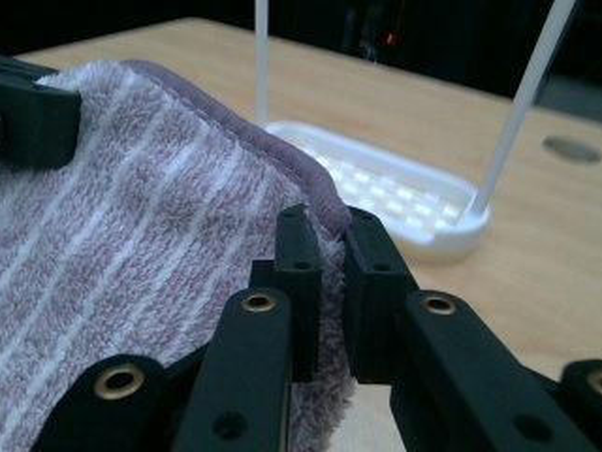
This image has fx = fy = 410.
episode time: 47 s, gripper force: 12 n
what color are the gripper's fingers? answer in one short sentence the gripper's fingers are black.
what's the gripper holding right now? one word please towel
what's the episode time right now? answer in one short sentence the episode time is 47 seconds.
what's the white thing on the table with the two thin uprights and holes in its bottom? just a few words a white plastic basket
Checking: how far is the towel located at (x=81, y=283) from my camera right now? The estimated depth of the towel located at (x=81, y=283) from the camera is 11.6 centimeters.
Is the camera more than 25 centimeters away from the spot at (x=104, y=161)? no
